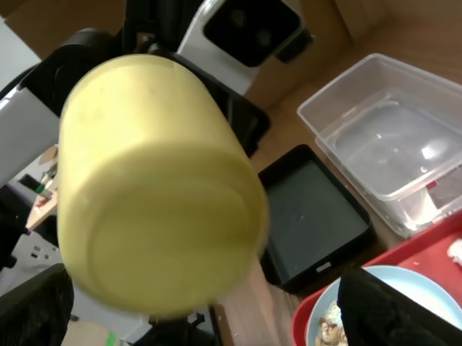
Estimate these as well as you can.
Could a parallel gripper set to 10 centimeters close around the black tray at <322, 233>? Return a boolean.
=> False
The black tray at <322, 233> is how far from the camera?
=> 56.9 centimeters
